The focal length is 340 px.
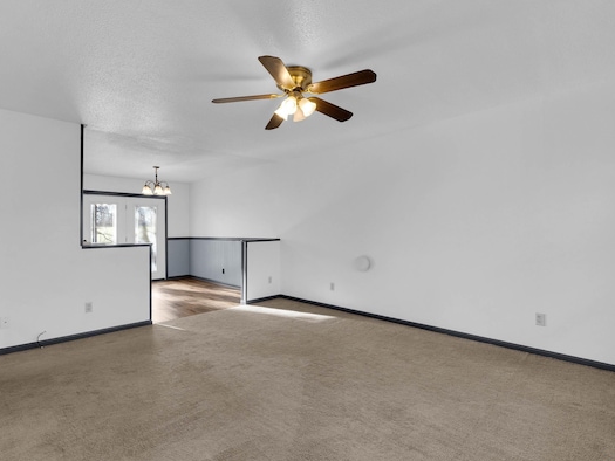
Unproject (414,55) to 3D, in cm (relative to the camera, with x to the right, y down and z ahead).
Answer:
(75, -124, 249)

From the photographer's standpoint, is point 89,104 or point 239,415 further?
point 89,104

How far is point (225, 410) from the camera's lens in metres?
2.27

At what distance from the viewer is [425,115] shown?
381 centimetres

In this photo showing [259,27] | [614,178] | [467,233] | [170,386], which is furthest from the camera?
[467,233]

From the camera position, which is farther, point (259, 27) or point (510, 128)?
point (510, 128)

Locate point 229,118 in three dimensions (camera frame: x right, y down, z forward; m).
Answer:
(-0.88, -1.24, 3.73)

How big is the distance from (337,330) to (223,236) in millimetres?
4102

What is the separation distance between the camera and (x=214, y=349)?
3.40 metres

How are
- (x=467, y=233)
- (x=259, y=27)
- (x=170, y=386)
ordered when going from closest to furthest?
(x=259, y=27)
(x=170, y=386)
(x=467, y=233)

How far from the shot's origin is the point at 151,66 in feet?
8.08

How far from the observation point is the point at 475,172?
3862 millimetres

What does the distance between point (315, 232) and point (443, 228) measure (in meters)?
1.97

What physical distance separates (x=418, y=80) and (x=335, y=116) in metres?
0.77

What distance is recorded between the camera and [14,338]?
3.21 metres

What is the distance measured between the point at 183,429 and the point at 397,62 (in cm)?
288

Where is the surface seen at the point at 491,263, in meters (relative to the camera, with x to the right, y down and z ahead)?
(1.91, 0.35, 3.75)

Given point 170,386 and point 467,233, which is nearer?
point 170,386

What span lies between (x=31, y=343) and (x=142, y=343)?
42.9 inches

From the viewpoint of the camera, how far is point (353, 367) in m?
3.05

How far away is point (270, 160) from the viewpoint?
5.99m

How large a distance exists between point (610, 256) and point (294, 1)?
329 cm

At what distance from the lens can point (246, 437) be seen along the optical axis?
6.53 ft
